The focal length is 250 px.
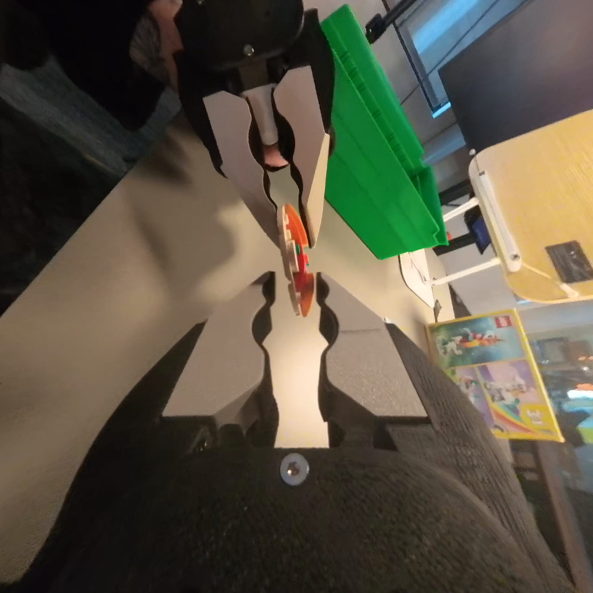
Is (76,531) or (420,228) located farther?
(420,228)

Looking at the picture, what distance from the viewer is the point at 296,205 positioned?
0.966 ft

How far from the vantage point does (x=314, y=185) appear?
0.478 feet

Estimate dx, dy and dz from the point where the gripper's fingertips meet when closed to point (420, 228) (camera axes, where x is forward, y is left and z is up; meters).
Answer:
(0.193, -0.172, 0.081)

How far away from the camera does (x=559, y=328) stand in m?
3.917

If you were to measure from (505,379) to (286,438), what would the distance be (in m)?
0.382

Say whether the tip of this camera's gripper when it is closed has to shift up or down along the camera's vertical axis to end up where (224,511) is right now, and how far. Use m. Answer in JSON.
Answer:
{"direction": "down", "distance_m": 0.052}

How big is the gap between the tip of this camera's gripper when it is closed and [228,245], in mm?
83

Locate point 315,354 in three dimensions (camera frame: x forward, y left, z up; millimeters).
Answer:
(246, -19, -57)

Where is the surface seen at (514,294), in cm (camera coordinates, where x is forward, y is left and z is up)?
(413.3, -361.5, 2.8)

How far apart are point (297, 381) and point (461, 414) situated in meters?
0.167

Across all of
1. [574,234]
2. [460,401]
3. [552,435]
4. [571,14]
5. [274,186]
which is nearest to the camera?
[460,401]

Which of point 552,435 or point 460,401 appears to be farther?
point 552,435

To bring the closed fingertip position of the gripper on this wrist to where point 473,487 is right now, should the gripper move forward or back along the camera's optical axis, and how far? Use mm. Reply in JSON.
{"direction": "back", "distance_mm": 103}

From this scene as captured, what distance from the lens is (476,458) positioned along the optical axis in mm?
55

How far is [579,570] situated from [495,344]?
2.138m

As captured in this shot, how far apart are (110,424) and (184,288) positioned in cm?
11.8

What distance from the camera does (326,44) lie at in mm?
143

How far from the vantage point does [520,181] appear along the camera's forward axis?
0.465 m

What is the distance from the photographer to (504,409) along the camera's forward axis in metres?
0.373

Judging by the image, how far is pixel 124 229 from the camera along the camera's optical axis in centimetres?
15.3

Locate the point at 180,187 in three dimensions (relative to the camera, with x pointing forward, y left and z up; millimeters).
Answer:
(190, 88, 83)

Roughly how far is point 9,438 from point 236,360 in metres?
0.105

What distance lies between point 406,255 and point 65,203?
53.6 centimetres

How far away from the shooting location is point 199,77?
0.147 meters

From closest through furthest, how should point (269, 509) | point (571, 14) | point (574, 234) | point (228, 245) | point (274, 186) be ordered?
point (269, 509) < point (228, 245) < point (274, 186) < point (574, 234) < point (571, 14)

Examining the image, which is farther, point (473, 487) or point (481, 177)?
point (481, 177)
